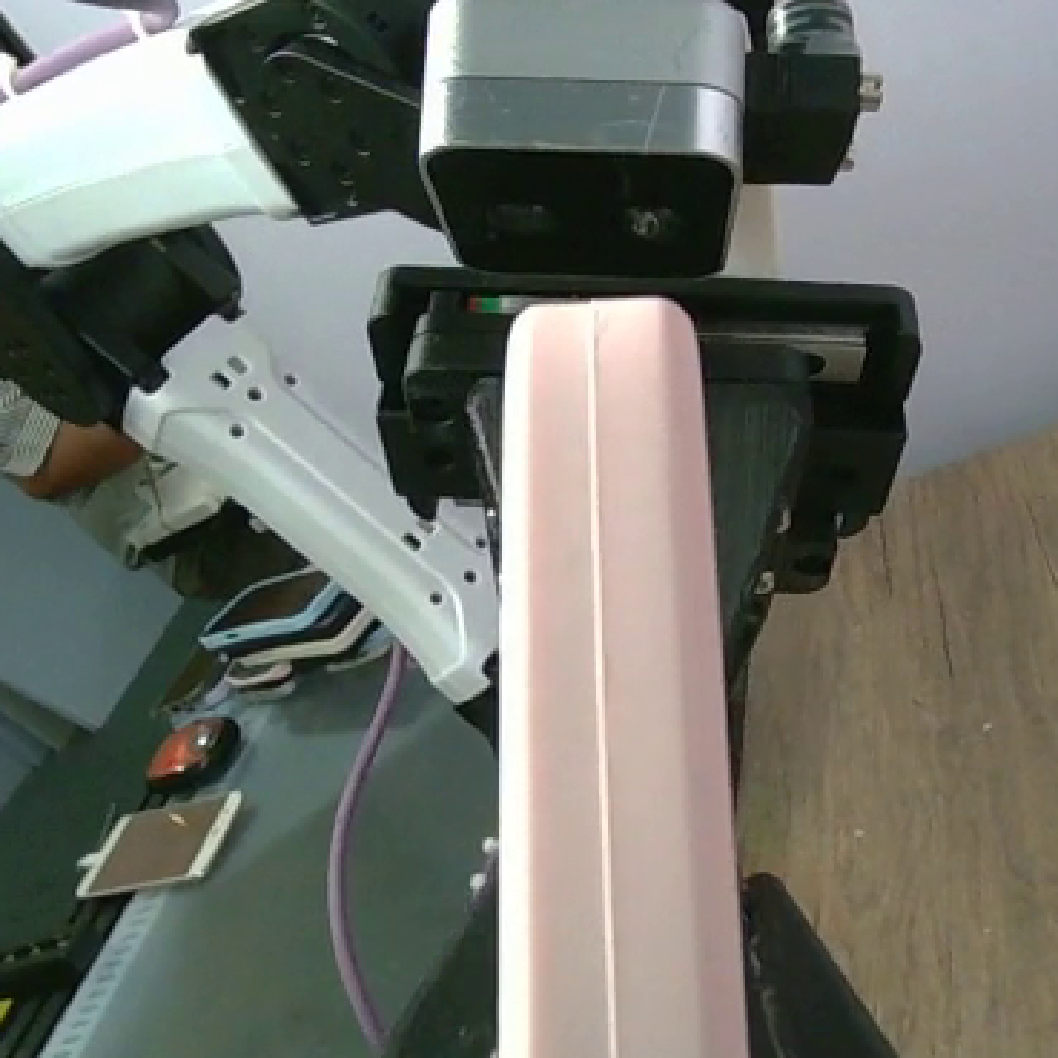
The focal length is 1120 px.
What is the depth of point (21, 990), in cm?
79.8
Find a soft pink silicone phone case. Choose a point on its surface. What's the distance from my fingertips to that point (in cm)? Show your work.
Where the fingertips would meet: pixel (661, 942), depth ≈ 9.5 cm
Soft pink silicone phone case: pixel (626, 1033), depth ≈ 5.2 cm
Ahead = object depth - fingertip depth = 5.2 - 9.5 = -4.3 cm
Right of the fingertips ≈ -0.2 cm
Down from the fingertips ≈ -1.1 cm
Straight-line distance = √(ahead² + right² + down²) = √((-4.3)² + (-0.2)² + (-1.1)²) = 4.4 cm
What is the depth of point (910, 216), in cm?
69.0
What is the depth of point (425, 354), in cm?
19.5
